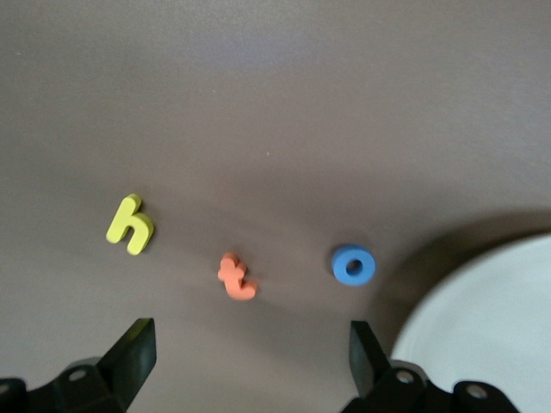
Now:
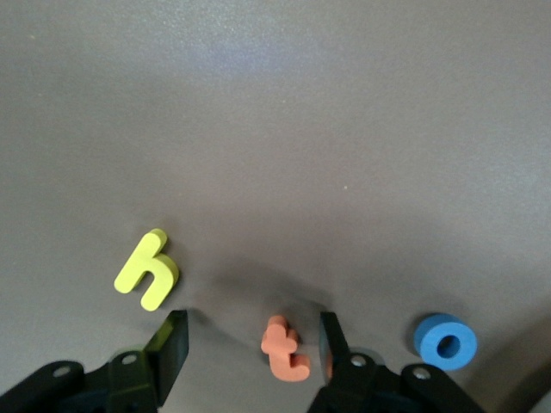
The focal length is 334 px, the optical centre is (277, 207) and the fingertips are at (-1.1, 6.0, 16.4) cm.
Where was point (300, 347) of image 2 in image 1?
[247, 274]
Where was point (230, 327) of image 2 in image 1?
[194, 263]
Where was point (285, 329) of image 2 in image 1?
[234, 262]
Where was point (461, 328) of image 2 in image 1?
[363, 254]
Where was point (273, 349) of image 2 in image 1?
[226, 277]
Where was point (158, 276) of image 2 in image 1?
[138, 229]
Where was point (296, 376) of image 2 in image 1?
[245, 296]
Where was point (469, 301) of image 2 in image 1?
[370, 233]
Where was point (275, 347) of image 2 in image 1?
[228, 275]
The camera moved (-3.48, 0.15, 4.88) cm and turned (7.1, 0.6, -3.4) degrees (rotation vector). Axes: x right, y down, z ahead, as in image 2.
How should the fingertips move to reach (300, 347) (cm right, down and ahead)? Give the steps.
Same point in image 1: (247, 274)
Lens distortion: small
Without the rotation = (247, 274) rotated by (-7.1, -0.6, 3.4) degrees = (237, 316)
Parallax in x = 237 − 300 = -63 px
Pixels from centre = 237 − 277 = -40 px
Depth = (focal length × move right − pixels from centre × move ahead) / parallax = (334 × (-3.48) − (-40) × 4.88) / (-63) = (-1162.32 − (-195.2)) / (-63) = -967.12 / (-63) = 15.4 cm
Right of the camera = (x − centre x) × depth / focal length = (300 − 277) × 15.4 / 334 = 1.1 cm
Down from the camera = (y − centre y) × depth / focal length = (347 − 207) × 15.4 / 334 = 6.5 cm
Offset = (right, down, depth) − fingertips = (1.1, 6.5, 15.4) − (-1.1, 6.0, 16.4) = (2.2, 0.5, -1.0) cm
Would closing now pinch that exact spot? maybe
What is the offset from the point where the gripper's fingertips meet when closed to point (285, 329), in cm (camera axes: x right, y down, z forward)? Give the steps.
Same point in image 1: (234, 262)
Lens distortion: small
Without the rotation = (234, 262) rotated by (-7.1, -0.6, 3.4) degrees = (225, 303)
Parallax in x = 225 − 285 = -60 px
Pixels from centre = 225 − 277 = -52 px
Depth = (focal length × move right − pixels from centre × move ahead) / parallax = (334 × (-3.48) − (-52) × 4.88) / (-60) = (-1162.32 − (-253.76)) / (-60) = -908.56 / (-60) = 15.1 cm
Right of the camera = (x − centre x) × depth / focal length = (285 − 277) × 15.1 / 334 = 0.4 cm
Down from the camera = (y − centre y) × depth / focal length = (329 − 207) × 15.1 / 334 = 5.5 cm
Offset = (right, down, depth) − fingertips = (0.4, 5.5, 15.1) − (-1.1, 6.0, 16.4) = (1.5, -0.5, -1.3) cm
Would closing now pinch that exact spot? yes
